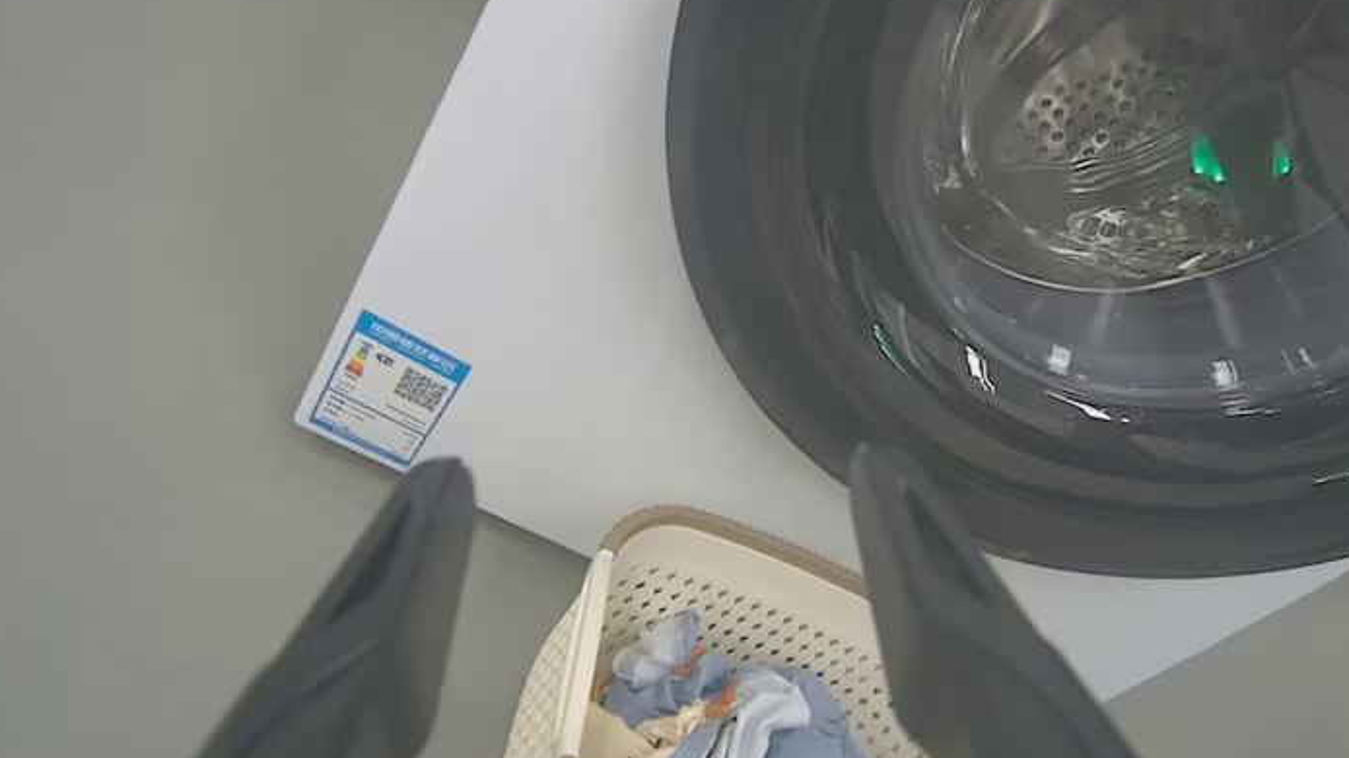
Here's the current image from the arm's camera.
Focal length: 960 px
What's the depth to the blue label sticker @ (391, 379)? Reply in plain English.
From the lens, the blue label sticker @ (391, 379) is about 535 millimeters away.

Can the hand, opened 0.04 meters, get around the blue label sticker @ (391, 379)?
no

